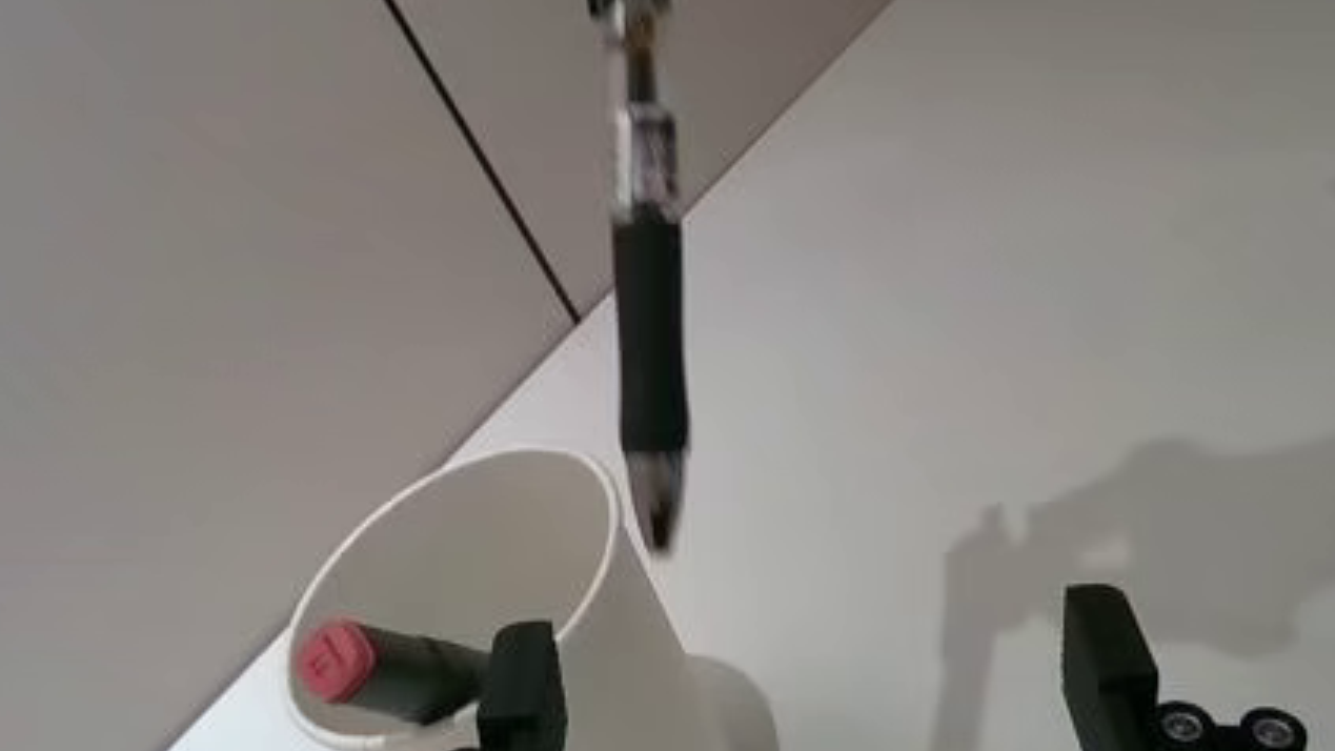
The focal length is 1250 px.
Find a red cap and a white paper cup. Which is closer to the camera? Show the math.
Red cap: pixel (336, 661), depth ~ 23.0 cm
White paper cup: pixel (509, 534), depth ~ 32.2 cm
Comparison: 23.0 < 32.2
Answer: red cap
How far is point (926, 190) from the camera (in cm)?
56.2
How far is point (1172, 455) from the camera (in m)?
0.395
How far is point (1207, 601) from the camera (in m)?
0.348
